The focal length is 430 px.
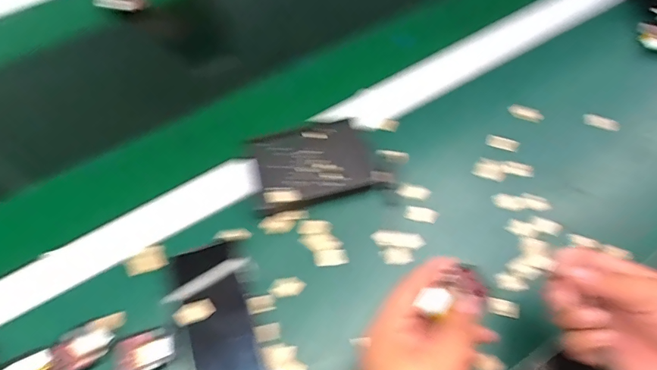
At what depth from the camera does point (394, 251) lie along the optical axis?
1.473 ft

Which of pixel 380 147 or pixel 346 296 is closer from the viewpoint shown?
pixel 346 296

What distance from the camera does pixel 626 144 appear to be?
1.734ft

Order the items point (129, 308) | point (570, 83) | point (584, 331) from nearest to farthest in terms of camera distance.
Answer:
1. point (584, 331)
2. point (129, 308)
3. point (570, 83)

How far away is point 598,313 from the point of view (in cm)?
31.3

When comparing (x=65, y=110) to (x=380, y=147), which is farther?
(x=65, y=110)

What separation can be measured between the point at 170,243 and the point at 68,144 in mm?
562

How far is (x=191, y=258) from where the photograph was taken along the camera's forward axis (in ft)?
1.492

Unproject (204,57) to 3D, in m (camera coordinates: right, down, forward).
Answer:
(-0.330, -0.340, 1.172)

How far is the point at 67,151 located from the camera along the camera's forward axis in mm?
887

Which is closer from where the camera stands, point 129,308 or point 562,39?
point 129,308

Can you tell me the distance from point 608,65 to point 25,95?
932 mm

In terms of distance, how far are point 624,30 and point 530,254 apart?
1.182 ft

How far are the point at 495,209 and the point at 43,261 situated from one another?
47.5 centimetres

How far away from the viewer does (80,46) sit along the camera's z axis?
0.788 metres

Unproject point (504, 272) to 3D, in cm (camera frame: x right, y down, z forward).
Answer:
(17.9, 8.9, 43.5)

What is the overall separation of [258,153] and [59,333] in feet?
0.843

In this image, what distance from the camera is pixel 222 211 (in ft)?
1.552

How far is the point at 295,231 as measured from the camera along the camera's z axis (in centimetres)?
45.9

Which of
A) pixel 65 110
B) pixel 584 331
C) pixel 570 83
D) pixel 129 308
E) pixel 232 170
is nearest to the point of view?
pixel 584 331

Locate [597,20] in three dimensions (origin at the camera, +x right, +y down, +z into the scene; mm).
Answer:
(372, -228, 587)

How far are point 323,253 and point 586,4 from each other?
535 mm

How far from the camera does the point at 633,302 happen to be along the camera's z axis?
307 millimetres
